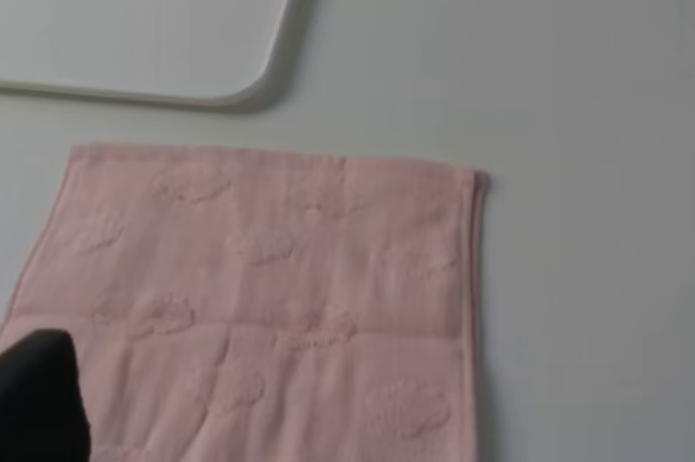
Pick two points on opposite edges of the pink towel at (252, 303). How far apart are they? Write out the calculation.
True size ≈ 23.6 cm
Opposite edges: (11, 301), (476, 306)
Apparent size = √((476 − 11)² + (306 − 301)²) = 465 px
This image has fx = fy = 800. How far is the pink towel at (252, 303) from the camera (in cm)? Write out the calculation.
Depth = focal length × true size ÷ apparent size = 800 × 23.6 ÷ 465 = 40.6 cm
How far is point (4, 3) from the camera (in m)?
0.565
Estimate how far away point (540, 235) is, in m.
0.434
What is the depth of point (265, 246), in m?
0.429
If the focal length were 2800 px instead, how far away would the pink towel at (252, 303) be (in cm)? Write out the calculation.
Depth = focal length × true size ÷ apparent size = 2800 × 23.6 ÷ 465 = 142.1 cm
